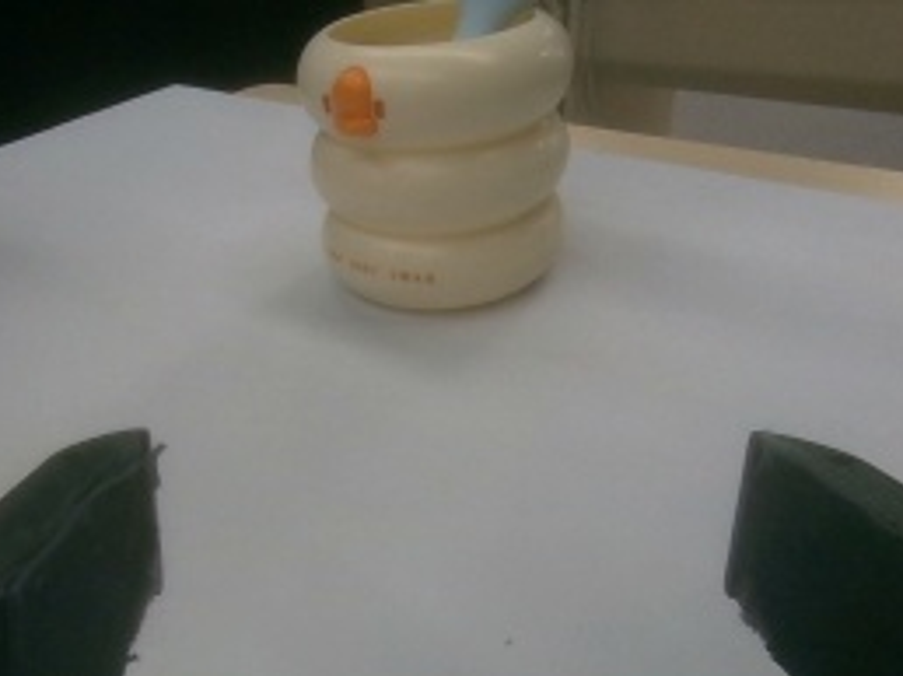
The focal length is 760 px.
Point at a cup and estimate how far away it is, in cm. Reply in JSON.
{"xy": [432, 106], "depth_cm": 25.5}
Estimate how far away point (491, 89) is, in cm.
25.5
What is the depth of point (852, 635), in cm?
7.8
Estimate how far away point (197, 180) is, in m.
0.451
